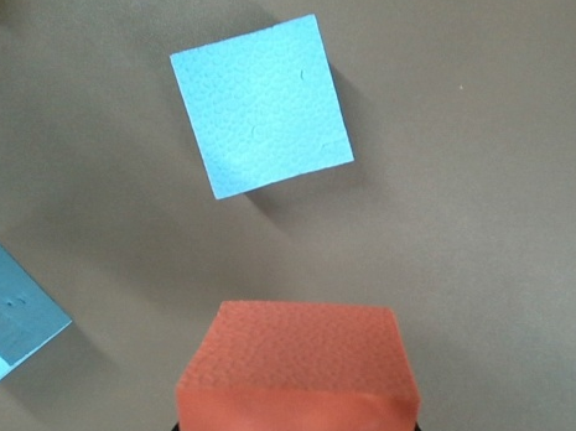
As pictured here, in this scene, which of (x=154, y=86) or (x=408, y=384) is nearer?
(x=408, y=384)

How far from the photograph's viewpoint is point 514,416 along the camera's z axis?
0.902 feet

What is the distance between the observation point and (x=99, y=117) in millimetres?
261

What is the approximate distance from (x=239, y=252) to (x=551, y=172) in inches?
7.00

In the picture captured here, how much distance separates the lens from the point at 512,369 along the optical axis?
27.1 cm

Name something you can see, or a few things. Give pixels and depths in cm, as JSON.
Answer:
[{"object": "orange block", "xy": [295, 421], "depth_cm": 11.4}]

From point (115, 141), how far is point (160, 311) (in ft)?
0.31

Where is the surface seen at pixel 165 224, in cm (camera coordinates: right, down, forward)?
(-6.6, 0.5, 26.8)

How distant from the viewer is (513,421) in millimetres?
276

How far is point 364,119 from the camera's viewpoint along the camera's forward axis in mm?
254

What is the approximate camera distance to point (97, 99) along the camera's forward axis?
26.0cm

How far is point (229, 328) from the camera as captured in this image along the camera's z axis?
141mm

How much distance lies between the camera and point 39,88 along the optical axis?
0.26 meters

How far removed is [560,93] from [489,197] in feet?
0.22

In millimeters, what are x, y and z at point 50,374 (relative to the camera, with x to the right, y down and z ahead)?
(-137, 92, 284)

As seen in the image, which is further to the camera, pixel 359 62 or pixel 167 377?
pixel 167 377

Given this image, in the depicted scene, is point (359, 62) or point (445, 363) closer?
point (359, 62)

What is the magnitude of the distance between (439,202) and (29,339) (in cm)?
22.0
